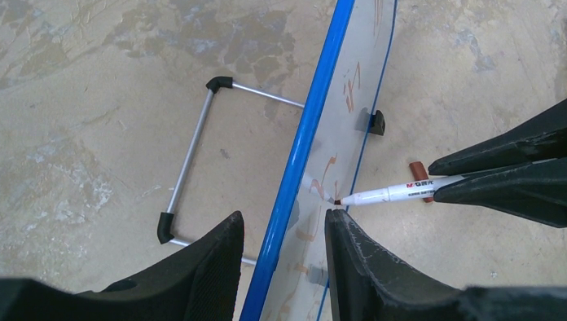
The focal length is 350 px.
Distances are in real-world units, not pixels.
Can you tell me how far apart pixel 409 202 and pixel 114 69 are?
30.3 cm

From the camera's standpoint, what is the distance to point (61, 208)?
0.301m

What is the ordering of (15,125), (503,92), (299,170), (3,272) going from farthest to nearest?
(503,92) → (15,125) → (3,272) → (299,170)

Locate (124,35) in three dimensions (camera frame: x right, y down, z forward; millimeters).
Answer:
(-147, -116, 334)

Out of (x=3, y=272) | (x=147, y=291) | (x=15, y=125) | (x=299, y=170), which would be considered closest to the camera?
(x=147, y=291)

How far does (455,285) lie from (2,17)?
0.482m

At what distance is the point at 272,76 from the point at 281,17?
6.6 centimetres

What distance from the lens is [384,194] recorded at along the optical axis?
0.196m

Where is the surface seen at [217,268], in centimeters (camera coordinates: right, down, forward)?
(-1.8, 2.9, 9.5)

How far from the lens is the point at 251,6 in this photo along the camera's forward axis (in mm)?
354

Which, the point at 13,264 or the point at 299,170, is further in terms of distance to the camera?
the point at 13,264

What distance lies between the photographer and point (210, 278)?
89mm

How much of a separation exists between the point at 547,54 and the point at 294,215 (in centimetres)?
43.5

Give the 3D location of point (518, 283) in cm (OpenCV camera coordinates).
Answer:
(23.7, 12.5, 33.4)

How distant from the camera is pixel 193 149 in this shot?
322 mm

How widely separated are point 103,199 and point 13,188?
0.070 meters

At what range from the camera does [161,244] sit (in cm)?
30.4

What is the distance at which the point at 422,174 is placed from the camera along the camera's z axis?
0.336m

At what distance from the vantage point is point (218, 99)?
1.092 feet

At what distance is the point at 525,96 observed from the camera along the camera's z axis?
0.374 m

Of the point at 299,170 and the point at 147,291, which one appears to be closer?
the point at 147,291

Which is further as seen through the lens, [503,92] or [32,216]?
[503,92]

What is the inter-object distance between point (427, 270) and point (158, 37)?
0.338 meters
